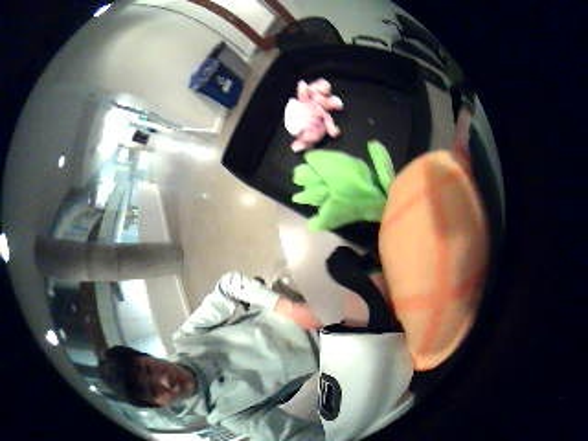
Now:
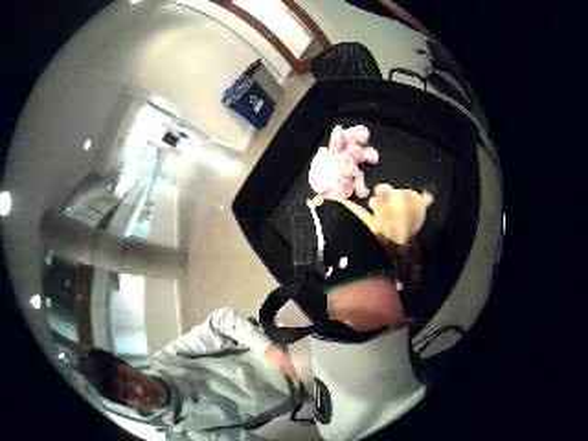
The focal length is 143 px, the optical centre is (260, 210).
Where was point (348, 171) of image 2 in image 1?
[317, 114]
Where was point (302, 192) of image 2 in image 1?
[282, 141]
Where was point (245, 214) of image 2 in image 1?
[236, 169]
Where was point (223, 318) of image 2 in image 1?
[230, 282]
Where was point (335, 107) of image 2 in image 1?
[300, 70]
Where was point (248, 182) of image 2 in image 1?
[234, 139]
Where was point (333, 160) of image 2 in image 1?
[302, 106]
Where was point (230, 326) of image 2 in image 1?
[238, 287]
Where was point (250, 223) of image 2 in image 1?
[241, 174]
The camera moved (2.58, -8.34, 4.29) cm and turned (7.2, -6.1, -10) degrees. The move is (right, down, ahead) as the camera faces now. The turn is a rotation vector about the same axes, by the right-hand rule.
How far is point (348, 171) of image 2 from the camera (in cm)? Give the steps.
Same point in image 1: (317, 114)
Lens distortion: too large to triangulate
Estimated depth ≈ 21.0 cm
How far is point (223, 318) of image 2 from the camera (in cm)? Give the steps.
Same point in image 1: (230, 282)
Lens distortion: too large to triangulate
Estimated depth ≈ 43.9 cm
